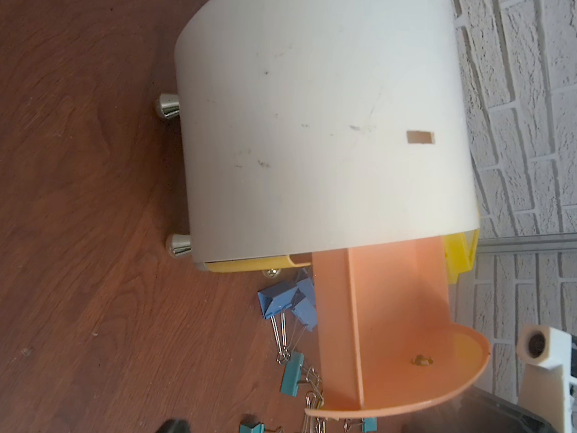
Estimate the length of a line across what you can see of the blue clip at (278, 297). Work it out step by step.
True span ≈ 5.2 cm
Opposite edges: (260, 306), (296, 290)
Span in the image = √((296 - 260)² + (306 - 290)²) = 39 px
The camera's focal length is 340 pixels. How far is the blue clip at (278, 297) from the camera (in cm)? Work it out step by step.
Depth = focal length × true span / span in the image = 340 × 5.2 / 39 = 45.3 cm
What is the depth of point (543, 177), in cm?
72.2
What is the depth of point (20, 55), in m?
0.25
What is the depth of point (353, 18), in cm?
19.7
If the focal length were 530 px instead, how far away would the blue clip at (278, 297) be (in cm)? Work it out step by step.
Depth = focal length × true span / span in the image = 530 × 5.2 / 39 = 70.7 cm
